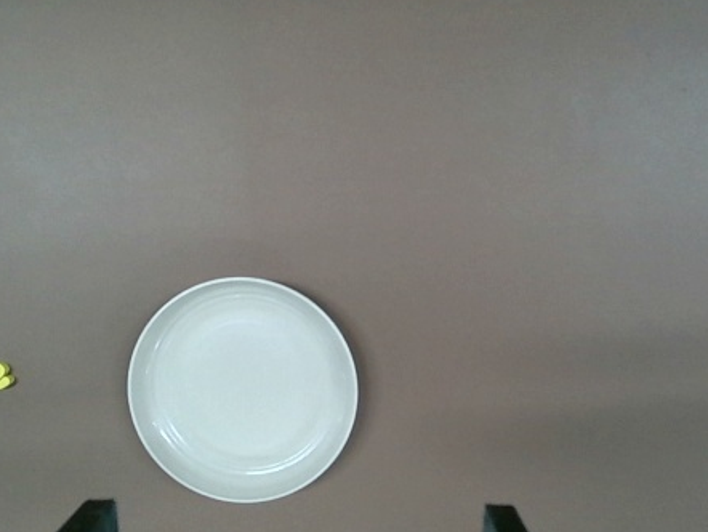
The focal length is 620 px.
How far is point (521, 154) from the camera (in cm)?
52.9
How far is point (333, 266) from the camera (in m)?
0.544
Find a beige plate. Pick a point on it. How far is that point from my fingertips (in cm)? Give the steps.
Where the fingertips would meet: at (306, 518), depth: about 16.4 cm
Beige plate: at (242, 388), depth: about 55.2 cm
Ahead = object depth - fingertip depth = 55.2 - 16.4 = 38.8 cm
Right of the fingertips: about -8.2 cm
Down from the fingertips: about 2.6 cm
Distance = sqrt(ahead^2 + right^2 + down^2) = sqrt(38.8^2 + (-8.2)^2 + 2.6^2) = 39.7 cm
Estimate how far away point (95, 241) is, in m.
0.547
